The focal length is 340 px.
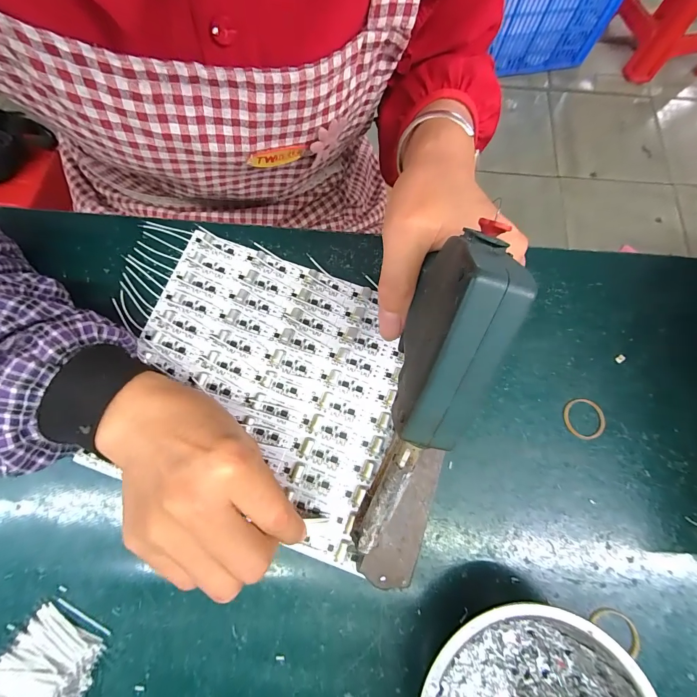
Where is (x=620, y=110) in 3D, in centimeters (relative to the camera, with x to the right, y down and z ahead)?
(109.5, -95.7, 136.3)

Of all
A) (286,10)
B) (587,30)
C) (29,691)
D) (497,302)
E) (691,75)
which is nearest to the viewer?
(497,302)

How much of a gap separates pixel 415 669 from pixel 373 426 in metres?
0.15

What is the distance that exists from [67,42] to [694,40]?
2183 millimetres

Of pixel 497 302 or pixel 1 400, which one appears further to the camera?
pixel 1 400

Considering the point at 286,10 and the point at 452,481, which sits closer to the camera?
the point at 286,10

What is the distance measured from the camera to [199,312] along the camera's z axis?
0.883ft

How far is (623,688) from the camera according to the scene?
0.18 meters

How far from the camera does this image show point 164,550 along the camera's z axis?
16.2 centimetres

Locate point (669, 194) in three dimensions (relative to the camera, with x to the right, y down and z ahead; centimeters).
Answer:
(111.9, -53.7, 118.0)

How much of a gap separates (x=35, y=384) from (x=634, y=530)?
1.264ft

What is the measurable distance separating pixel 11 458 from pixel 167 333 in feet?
0.38

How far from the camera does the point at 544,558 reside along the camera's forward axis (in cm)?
22.7

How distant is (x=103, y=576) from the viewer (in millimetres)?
223

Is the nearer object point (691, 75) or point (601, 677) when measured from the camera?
point (601, 677)

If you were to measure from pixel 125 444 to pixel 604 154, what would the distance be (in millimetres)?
1749

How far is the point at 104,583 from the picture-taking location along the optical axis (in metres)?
0.22

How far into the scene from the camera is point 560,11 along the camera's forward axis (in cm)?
122.1

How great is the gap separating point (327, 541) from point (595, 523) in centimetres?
18.5

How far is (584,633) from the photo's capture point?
18.7 centimetres

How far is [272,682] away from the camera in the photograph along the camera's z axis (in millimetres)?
209

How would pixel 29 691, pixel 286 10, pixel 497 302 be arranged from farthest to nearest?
1. pixel 29 691
2. pixel 286 10
3. pixel 497 302

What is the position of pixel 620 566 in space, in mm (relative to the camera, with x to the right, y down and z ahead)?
(181, 145, 225)
